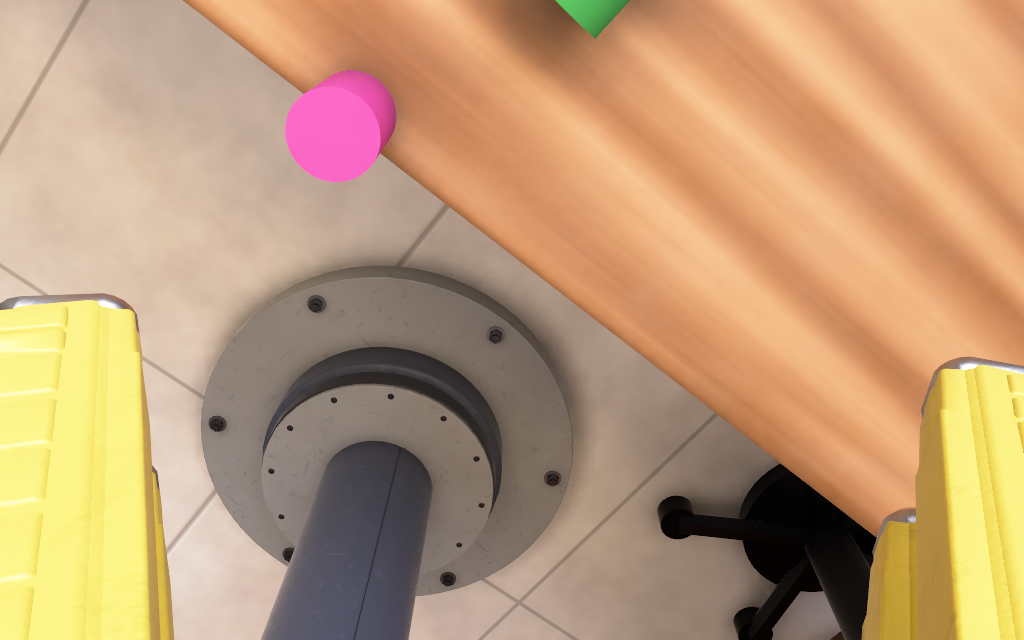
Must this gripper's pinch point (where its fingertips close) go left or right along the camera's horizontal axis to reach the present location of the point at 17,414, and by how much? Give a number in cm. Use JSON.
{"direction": "left", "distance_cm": 6.1}

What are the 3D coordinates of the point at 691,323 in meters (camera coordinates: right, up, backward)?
(0.084, -0.002, -0.406)

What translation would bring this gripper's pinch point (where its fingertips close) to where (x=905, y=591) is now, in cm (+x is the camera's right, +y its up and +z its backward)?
(5.7, -2.2, 1.4)

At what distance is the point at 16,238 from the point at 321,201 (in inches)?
16.76

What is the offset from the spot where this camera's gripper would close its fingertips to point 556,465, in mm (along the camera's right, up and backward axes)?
(62, -193, -1120)

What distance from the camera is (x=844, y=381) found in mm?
417

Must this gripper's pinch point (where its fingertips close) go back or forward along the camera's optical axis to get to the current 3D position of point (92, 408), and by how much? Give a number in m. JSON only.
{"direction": "back", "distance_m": 0.041}

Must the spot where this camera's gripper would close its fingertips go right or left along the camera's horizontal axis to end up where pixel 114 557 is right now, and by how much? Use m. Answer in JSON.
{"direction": "left", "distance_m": 0.042}

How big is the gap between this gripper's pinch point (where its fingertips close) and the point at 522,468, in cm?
114.0

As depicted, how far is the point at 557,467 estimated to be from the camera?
1267 millimetres

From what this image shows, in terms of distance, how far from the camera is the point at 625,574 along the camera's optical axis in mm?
1400

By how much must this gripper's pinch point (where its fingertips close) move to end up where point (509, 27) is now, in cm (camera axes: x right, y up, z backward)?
(-0.4, 13.9, -20.9)

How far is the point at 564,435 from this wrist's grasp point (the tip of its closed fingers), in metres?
1.112

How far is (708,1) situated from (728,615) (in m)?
1.276

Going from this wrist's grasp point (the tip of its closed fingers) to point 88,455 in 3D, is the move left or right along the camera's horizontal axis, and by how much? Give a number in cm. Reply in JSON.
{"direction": "left", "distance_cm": 5.0}

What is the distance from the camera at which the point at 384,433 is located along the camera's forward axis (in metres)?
1.138

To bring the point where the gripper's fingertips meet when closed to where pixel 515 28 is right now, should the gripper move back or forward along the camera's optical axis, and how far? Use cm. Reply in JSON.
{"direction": "forward", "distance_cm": 20.9}

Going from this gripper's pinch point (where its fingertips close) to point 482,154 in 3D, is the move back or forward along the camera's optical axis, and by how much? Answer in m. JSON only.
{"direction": "forward", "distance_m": 0.230}

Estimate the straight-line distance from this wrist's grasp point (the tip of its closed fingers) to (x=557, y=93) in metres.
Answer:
0.248

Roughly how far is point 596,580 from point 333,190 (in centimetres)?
74.7
